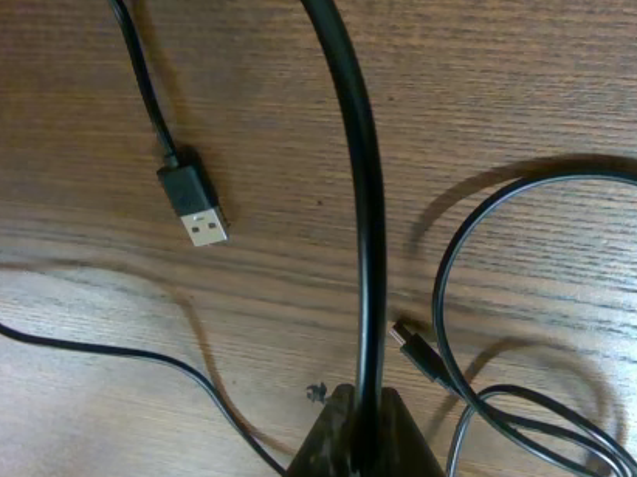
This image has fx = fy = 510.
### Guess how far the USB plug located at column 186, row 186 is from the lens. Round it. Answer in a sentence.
The distance from the camera to the USB plug located at column 186, row 186 is 0.16 m.

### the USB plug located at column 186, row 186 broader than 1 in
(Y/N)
N

